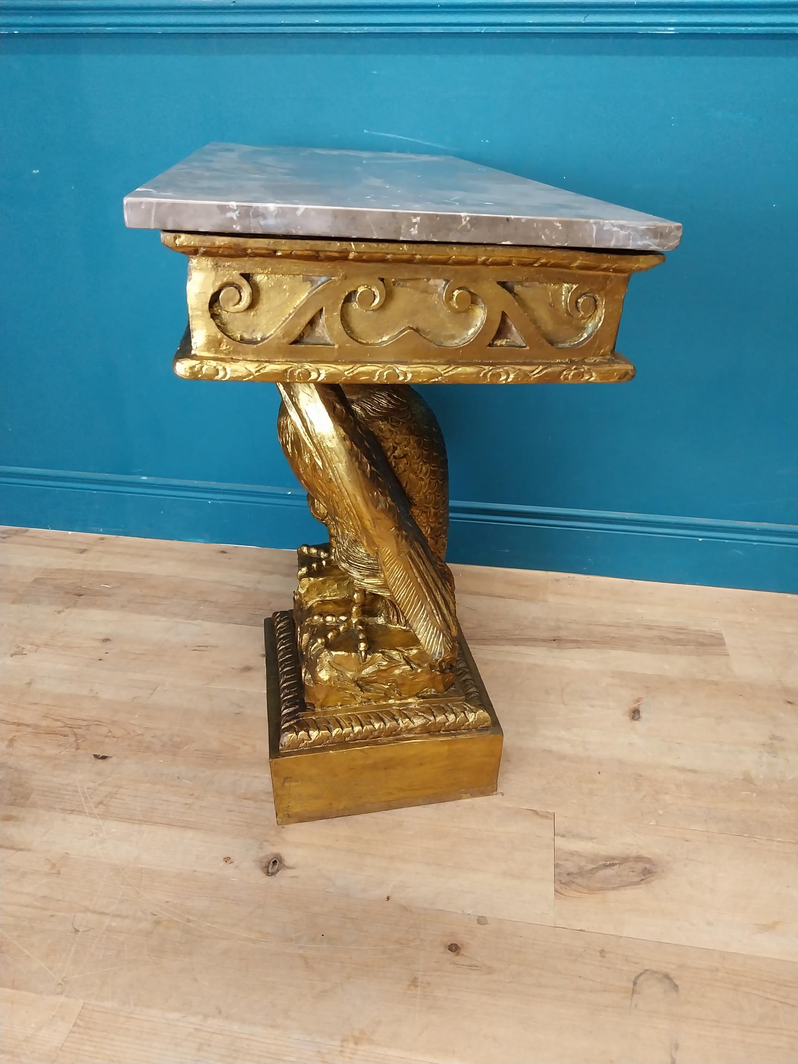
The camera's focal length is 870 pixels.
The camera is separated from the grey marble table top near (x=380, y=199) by 73 cm.
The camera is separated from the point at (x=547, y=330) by 77 cm.
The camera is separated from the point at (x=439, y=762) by 102 cm.
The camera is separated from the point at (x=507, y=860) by 98 cm.
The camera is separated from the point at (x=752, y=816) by 105 cm.
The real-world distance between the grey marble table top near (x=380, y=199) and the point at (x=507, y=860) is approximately 71 cm.
